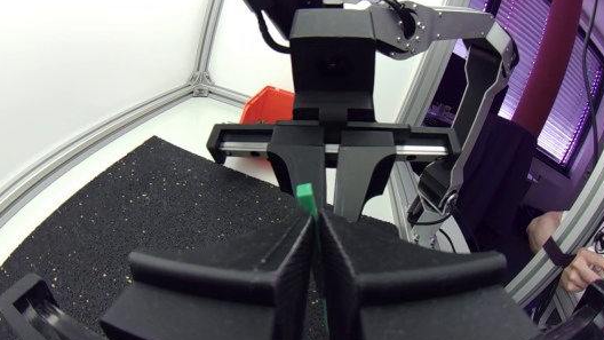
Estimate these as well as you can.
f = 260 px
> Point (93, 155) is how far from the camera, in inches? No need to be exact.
The depth is 17 inches.
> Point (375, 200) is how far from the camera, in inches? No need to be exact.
The depth is 24 inches.
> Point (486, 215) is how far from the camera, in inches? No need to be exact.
The depth is 39 inches.
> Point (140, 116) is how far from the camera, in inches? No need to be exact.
The depth is 22 inches.
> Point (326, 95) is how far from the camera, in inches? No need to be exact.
The depth is 6 inches.
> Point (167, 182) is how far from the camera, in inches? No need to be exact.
The depth is 17 inches.
